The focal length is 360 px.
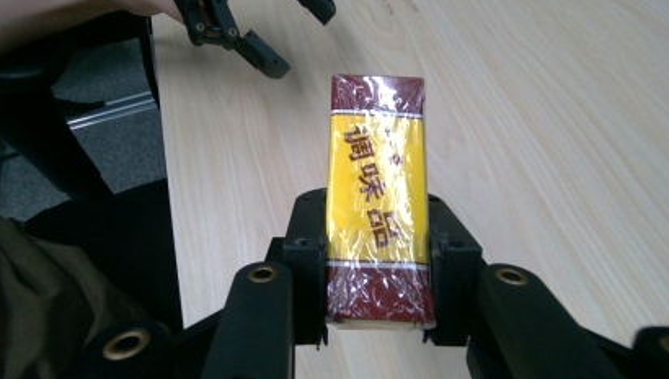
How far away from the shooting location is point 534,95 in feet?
1.061

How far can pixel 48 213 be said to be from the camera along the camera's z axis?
39.2 cm

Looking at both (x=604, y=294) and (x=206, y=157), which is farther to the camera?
(x=206, y=157)

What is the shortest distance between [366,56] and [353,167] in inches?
12.09

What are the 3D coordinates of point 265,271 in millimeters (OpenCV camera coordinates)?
(-14, 17, 72)

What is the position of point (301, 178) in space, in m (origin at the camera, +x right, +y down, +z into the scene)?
(-0.029, -0.009, 0.305)

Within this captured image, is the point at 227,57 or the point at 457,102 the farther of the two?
the point at 227,57

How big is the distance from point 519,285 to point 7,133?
54.1cm

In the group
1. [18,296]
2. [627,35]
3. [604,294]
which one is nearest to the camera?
[604,294]

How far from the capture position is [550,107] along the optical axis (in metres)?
0.316

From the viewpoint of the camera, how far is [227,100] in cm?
35.2

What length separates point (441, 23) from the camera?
14.84 inches

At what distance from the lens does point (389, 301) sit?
77mm

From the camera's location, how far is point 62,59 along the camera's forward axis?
359 millimetres

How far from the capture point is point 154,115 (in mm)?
1199

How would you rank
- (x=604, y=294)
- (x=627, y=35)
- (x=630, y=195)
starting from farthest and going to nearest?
(x=627, y=35), (x=630, y=195), (x=604, y=294)

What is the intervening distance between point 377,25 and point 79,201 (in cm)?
40.3

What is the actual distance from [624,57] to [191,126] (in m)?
0.413

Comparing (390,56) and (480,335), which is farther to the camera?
(390,56)

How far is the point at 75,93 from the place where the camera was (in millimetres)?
1265

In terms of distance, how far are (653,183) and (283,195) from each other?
0.957 ft

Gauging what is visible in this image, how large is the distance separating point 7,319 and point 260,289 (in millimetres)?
362

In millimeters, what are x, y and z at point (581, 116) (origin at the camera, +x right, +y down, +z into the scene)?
(215, -63, 309)
